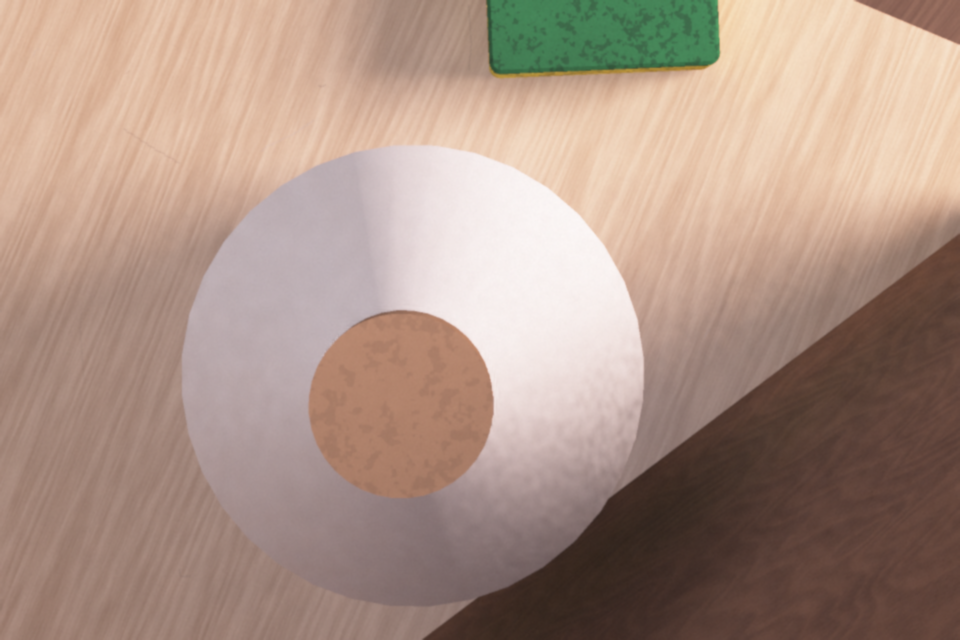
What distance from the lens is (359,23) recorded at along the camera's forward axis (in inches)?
29.85

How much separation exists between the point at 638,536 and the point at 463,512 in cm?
17.4

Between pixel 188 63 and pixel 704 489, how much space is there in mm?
200

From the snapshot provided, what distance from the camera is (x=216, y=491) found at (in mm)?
529

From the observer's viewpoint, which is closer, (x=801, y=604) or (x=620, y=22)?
(x=801, y=604)

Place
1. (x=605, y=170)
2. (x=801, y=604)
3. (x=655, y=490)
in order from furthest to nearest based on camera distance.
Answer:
(x=605, y=170) → (x=655, y=490) → (x=801, y=604)

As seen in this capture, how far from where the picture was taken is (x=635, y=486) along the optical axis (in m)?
0.747

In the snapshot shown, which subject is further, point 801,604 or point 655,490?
point 655,490

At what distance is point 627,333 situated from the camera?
1.720ft

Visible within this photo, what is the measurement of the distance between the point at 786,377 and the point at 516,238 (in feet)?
0.797

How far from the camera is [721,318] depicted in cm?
76.1

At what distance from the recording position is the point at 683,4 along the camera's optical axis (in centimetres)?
72.9

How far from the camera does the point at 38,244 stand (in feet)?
2.496

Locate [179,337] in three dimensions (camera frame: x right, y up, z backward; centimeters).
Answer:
(-8.2, -0.5, -76.2)

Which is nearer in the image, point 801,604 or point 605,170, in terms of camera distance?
point 801,604

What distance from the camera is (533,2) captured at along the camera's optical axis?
72.9cm

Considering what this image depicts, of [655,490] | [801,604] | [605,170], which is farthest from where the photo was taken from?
[605,170]

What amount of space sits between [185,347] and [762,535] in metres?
0.119

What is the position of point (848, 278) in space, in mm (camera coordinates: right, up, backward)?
(101, 11, -761)

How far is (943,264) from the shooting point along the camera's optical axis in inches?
28.56

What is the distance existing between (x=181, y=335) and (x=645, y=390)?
0.128m

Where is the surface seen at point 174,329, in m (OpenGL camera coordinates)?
(-0.084, -0.003, -0.762)

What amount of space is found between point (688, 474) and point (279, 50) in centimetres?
16.6
